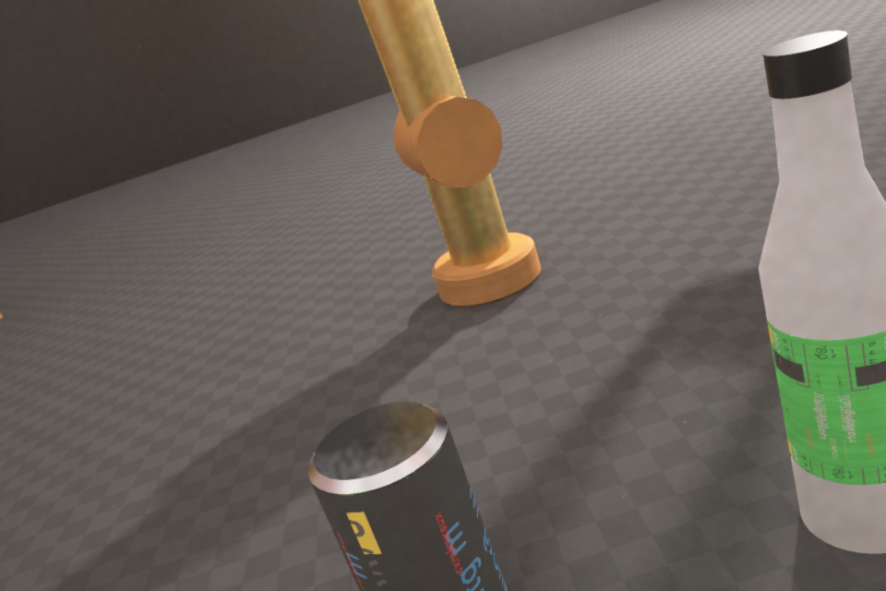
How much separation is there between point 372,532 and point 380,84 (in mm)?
2400

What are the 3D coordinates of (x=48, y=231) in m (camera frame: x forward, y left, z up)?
(2.114, 1.058, 0.172)

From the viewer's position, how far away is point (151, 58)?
249.0 cm

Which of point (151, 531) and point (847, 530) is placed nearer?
point (847, 530)

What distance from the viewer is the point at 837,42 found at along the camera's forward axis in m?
0.294

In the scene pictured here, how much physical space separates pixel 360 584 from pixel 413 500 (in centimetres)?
6.0

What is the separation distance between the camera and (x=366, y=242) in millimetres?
1087

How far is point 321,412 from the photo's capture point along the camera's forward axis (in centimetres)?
66.6

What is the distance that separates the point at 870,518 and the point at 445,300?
482mm

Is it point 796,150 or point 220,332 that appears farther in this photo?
point 220,332

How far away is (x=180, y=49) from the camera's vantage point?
2.490 m

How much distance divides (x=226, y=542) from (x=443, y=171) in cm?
36.5

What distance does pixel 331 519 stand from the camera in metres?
0.345

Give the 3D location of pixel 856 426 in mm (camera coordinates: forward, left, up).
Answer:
(339, -178, -56)

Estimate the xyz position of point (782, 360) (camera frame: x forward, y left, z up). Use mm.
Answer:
(353, -152, -29)

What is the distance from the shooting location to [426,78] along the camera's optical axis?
702 mm

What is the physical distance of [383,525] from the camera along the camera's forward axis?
33.1 cm

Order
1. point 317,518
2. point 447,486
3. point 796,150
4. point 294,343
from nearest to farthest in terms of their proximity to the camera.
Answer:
1. point 796,150
2. point 447,486
3. point 317,518
4. point 294,343

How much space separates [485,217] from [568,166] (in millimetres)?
406

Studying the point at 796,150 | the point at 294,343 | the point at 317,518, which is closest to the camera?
the point at 796,150

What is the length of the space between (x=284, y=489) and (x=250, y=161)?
67.03 inches

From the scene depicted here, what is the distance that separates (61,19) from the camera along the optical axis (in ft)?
7.955
